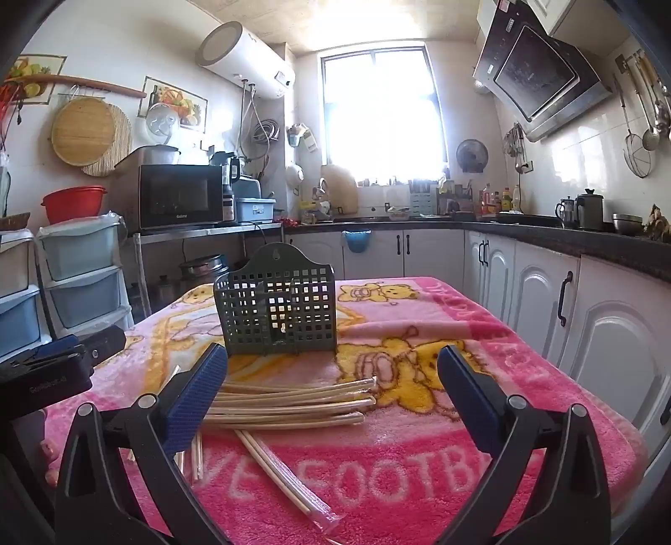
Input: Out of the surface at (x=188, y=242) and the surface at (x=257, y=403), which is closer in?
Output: surface at (x=257, y=403)
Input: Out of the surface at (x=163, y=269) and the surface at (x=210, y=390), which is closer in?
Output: surface at (x=210, y=390)
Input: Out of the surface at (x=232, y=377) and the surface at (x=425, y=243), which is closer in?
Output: surface at (x=232, y=377)
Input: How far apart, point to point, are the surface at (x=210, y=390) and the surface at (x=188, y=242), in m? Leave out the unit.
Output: 1.57
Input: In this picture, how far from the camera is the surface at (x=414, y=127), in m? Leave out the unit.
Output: 2.00
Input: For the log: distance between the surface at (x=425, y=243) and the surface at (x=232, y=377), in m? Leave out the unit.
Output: 1.50
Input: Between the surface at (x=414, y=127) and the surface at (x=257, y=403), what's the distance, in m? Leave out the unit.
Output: 2.46
